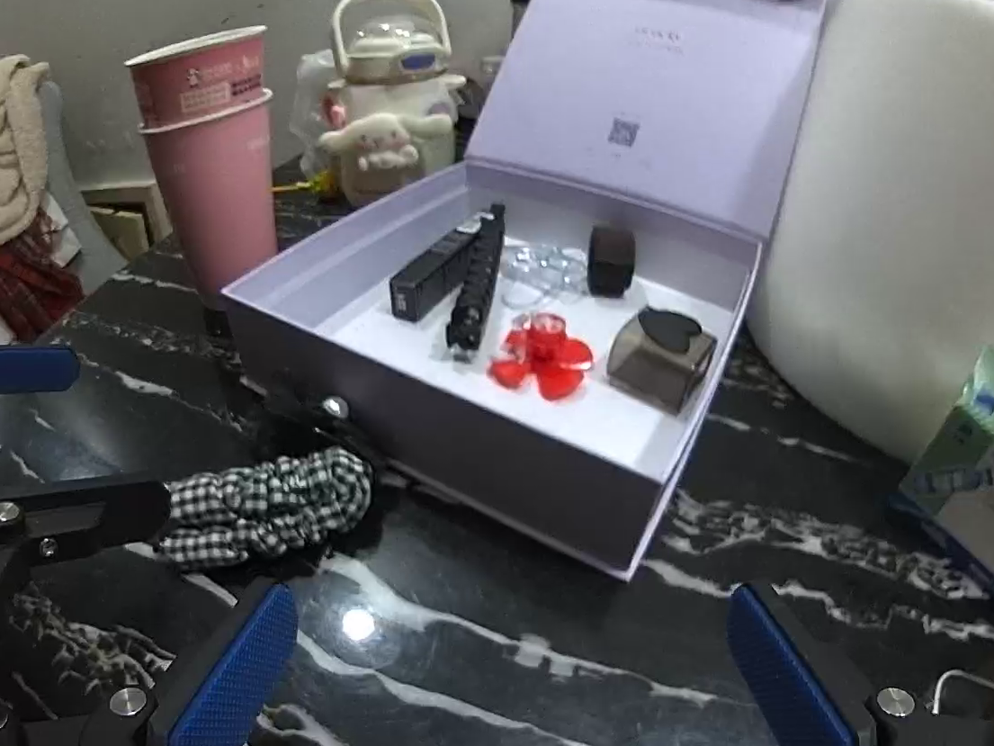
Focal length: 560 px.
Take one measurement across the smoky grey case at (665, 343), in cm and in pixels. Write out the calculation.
Physical span ≈ 4.9 cm
Endpoints: (638, 398), (681, 313)
Apparent span = sqrt((681 - 638)^2 + (398 - 313)^2) = 95 px
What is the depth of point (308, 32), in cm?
56.3
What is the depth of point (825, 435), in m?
0.27
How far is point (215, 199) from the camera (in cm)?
27.0
